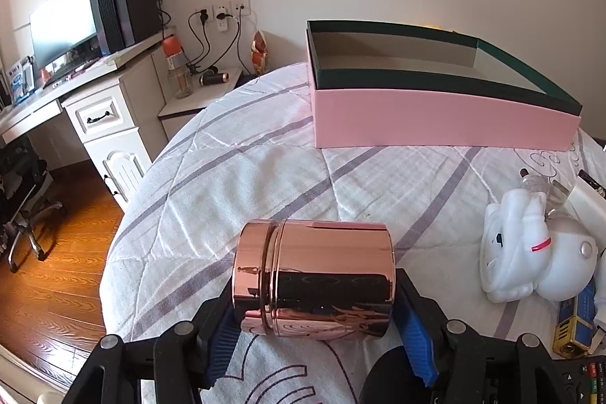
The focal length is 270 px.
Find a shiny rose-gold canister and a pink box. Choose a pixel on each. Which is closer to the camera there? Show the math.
Shiny rose-gold canister: pixel (304, 278), depth ~ 8.8 cm
Pink box: pixel (385, 83), depth ~ 16.4 cm
Depths: 8.8 < 16.4
Answer: shiny rose-gold canister
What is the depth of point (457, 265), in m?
0.123
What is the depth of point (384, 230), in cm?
10.1
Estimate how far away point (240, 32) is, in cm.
103.7
